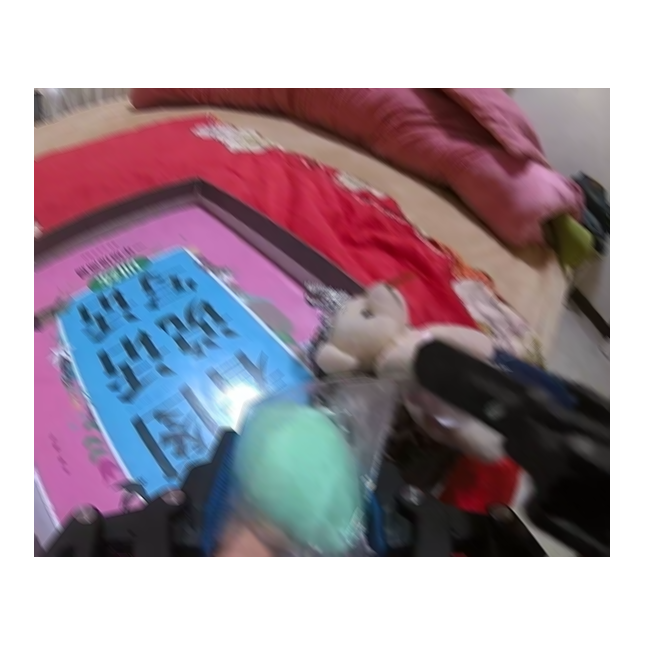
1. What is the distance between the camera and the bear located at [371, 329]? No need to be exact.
~129 mm
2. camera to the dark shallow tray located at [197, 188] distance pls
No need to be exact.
~261 mm
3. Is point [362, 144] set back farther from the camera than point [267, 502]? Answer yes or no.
yes
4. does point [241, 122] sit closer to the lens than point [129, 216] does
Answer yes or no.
no
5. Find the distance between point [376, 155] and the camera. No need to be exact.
~566 mm
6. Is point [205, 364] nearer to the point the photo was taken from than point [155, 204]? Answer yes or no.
yes
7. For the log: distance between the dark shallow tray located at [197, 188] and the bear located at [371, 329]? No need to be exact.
~236 mm
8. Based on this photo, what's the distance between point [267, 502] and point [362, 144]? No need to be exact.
~693 mm
